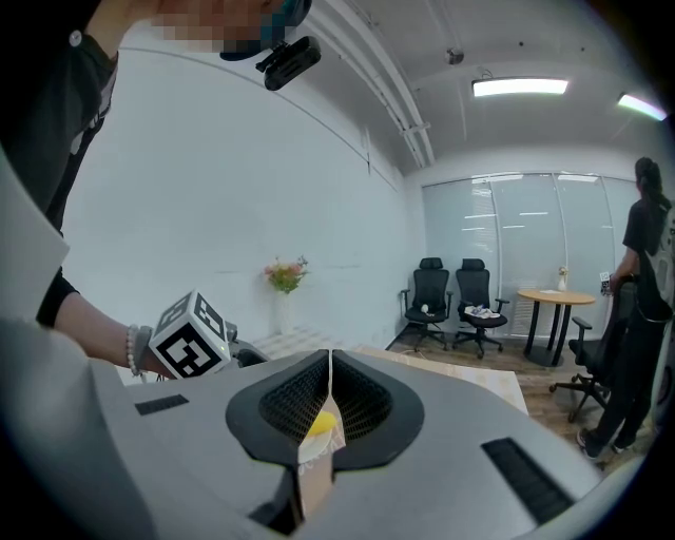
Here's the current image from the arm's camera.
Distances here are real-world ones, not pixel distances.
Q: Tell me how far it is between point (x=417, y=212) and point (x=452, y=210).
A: 0.53 meters
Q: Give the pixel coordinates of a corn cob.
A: corn cob not visible
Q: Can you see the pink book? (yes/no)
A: no
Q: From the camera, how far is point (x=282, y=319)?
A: 0.71 meters
